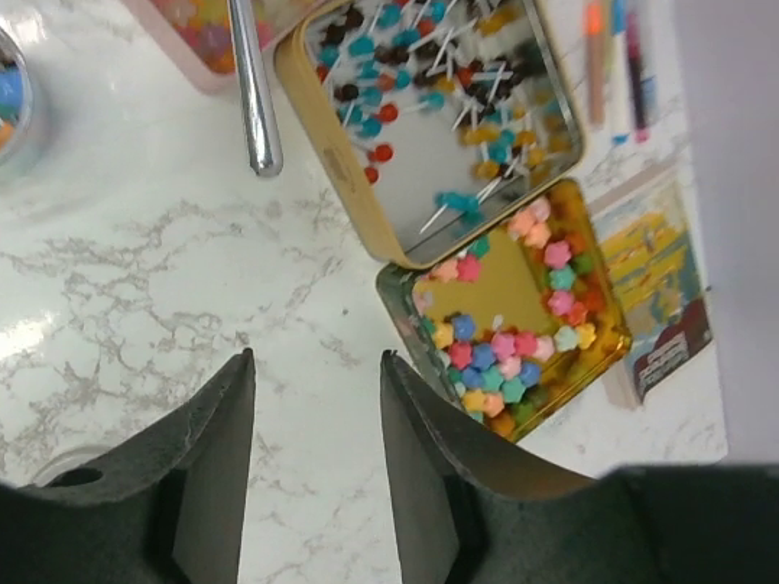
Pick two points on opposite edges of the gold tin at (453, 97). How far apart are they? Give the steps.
True span: about 19.5 cm
Opposite edges: (322, 163), (555, 47)
Span in pixels = sqrt((555 - 322)^2 + (163 - 47)^2) = 260 px
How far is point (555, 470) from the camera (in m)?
0.077
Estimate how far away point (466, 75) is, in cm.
43.0
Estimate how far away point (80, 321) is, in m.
0.375
